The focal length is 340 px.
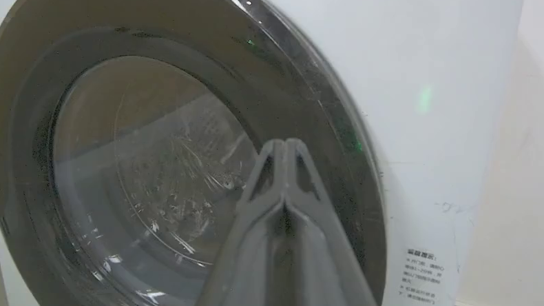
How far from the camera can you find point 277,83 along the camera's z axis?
244 millimetres

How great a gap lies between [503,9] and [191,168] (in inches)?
12.89

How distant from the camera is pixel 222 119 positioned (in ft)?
1.139

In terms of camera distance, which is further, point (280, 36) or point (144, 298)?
point (144, 298)

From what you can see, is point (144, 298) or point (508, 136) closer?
point (144, 298)

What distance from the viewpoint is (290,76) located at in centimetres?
23.6

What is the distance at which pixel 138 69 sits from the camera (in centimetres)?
35.0

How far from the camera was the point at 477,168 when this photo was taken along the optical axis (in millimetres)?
242

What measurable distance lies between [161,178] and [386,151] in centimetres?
27.4

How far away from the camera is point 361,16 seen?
0.241 meters

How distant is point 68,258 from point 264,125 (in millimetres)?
345

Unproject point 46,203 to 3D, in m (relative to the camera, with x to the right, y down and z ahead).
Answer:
(-0.286, 0.064, 0.431)

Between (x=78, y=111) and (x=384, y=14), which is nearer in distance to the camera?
(x=384, y=14)

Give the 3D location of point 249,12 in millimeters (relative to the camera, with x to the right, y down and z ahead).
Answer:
(-16, -100, 235)

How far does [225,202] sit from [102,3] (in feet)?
0.768

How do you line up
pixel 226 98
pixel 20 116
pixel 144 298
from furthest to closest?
pixel 144 298 → pixel 20 116 → pixel 226 98

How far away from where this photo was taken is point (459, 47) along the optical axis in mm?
223

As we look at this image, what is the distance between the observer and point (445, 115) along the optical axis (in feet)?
0.785

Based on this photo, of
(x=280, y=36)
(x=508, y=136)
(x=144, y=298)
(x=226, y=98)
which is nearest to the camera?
(x=280, y=36)

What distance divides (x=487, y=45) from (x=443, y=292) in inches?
7.74

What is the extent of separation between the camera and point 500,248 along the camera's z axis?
727 millimetres

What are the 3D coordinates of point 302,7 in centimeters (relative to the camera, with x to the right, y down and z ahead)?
(2.4, -11.3, 25.4)

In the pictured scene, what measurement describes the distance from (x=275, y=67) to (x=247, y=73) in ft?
0.081
